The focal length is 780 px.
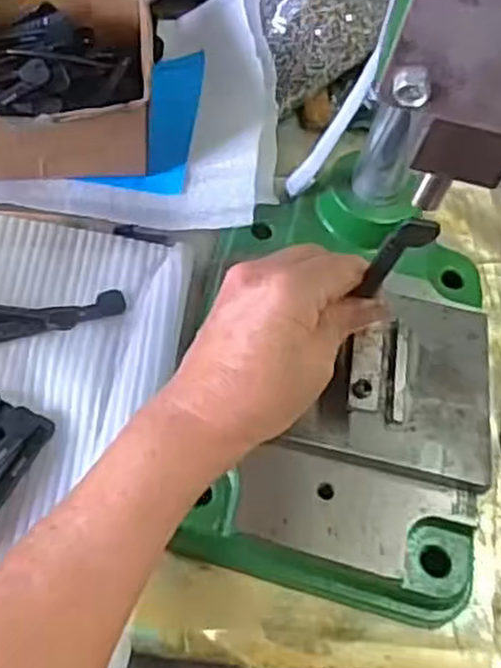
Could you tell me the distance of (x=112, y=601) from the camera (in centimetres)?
30.3

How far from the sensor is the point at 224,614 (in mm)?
407

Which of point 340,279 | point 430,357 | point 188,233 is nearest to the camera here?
point 340,279

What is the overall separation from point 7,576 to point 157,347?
182 mm

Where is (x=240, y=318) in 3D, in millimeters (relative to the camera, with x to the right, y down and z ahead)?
(-5, -7, 340)

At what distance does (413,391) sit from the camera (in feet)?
1.40

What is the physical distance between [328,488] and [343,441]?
24 millimetres

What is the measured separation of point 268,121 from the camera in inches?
20.27

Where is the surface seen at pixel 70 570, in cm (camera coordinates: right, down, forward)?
(-6.6, 8.5, 29.2)

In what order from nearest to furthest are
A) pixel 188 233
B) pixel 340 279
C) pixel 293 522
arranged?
pixel 340 279 < pixel 293 522 < pixel 188 233

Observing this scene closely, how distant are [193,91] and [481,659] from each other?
0.38 meters

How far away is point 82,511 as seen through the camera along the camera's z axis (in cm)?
31.2

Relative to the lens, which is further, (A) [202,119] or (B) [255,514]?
(A) [202,119]

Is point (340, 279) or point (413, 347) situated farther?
point (413, 347)

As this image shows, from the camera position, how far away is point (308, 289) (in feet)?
1.11

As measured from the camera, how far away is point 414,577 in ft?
1.35

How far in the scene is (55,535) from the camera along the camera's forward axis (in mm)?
305

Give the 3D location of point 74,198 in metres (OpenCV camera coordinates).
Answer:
(-0.115, -0.089, 0.498)

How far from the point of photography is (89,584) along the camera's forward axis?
0.30 m

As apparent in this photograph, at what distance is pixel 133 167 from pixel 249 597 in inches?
10.38

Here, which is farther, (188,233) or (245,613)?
(188,233)

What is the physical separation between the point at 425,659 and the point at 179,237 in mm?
269

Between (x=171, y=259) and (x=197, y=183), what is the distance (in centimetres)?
5.6
